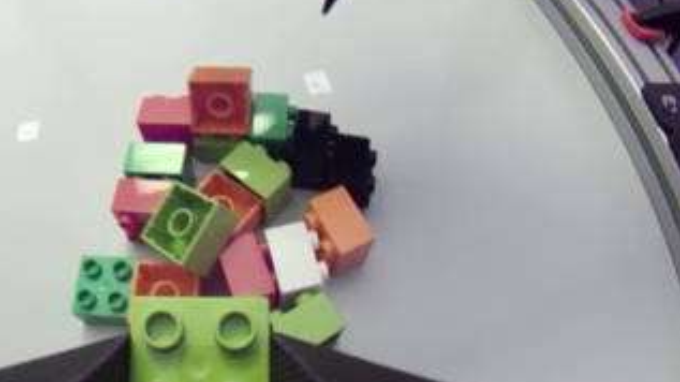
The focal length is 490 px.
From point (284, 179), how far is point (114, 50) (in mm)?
183

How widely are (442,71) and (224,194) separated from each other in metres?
0.18

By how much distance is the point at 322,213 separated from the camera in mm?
231

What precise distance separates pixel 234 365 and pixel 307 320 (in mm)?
106

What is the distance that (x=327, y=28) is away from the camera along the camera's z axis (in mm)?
343

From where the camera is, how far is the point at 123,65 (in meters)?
0.31

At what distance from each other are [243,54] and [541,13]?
0.875 feet

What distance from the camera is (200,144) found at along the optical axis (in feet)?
0.84

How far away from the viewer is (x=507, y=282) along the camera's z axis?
259 millimetres

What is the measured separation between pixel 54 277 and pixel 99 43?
0.19 metres

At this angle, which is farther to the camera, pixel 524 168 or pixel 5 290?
pixel 524 168

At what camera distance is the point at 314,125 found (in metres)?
0.26

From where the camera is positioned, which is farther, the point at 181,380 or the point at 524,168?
the point at 524,168

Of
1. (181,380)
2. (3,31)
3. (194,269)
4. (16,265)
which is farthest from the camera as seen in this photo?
(3,31)

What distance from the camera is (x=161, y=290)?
8.40 inches

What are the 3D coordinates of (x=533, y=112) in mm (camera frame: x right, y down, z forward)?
(140, -55, 326)

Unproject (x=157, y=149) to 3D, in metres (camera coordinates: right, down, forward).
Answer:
(-0.094, -0.023, 0.239)

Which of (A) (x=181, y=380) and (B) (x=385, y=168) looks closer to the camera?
(A) (x=181, y=380)

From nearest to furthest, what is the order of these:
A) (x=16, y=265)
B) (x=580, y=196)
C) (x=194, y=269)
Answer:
(x=194, y=269) → (x=16, y=265) → (x=580, y=196)

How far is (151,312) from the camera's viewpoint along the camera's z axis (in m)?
0.10

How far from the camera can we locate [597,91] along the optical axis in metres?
0.34

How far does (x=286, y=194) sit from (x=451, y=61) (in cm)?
17.3

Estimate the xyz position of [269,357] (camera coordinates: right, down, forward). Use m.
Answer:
(-0.014, 0.036, 0.102)
